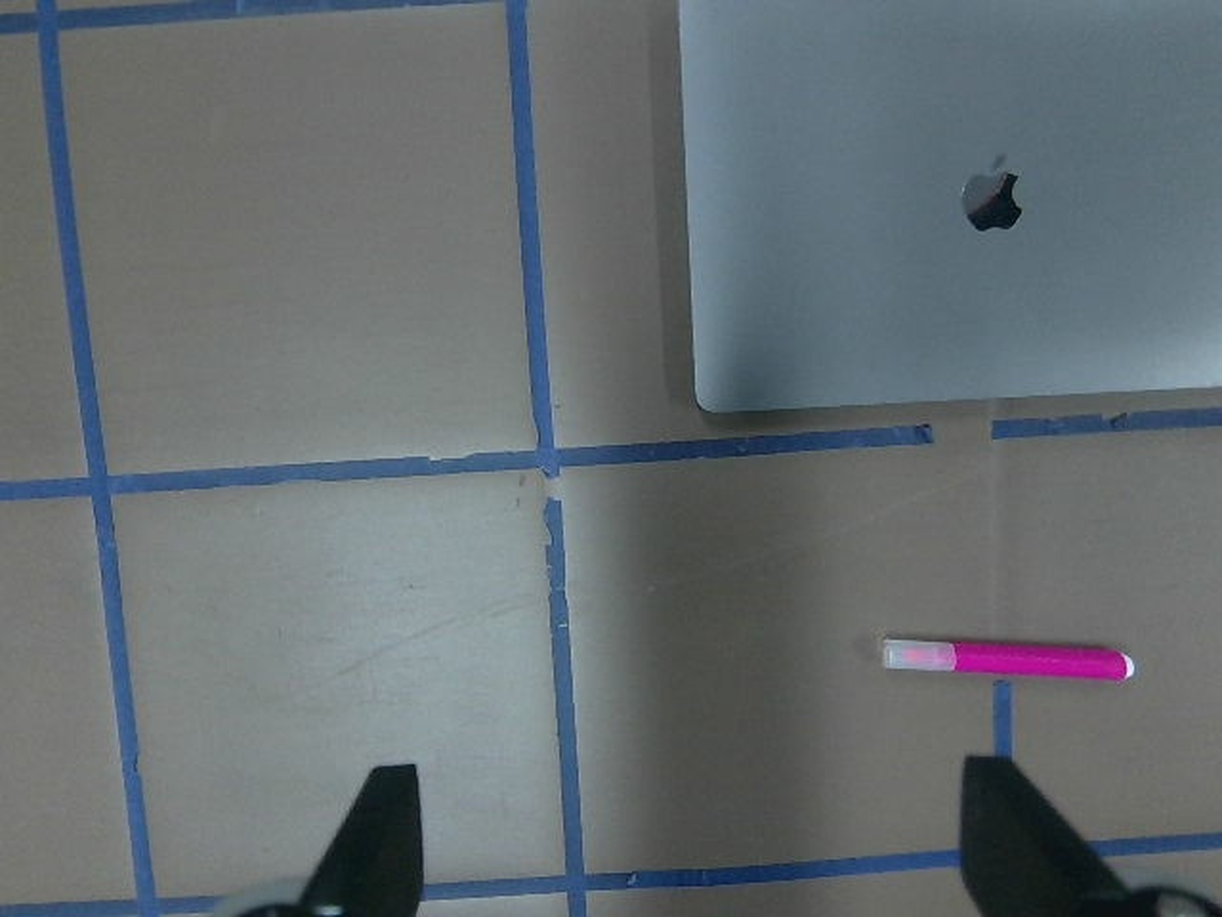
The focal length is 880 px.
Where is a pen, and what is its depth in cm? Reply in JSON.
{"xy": [1005, 661], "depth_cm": 47.3}
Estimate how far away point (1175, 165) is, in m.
0.448
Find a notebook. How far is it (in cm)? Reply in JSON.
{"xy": [919, 251], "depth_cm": 45.2}
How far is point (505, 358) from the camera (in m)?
0.464
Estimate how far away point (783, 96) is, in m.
0.442
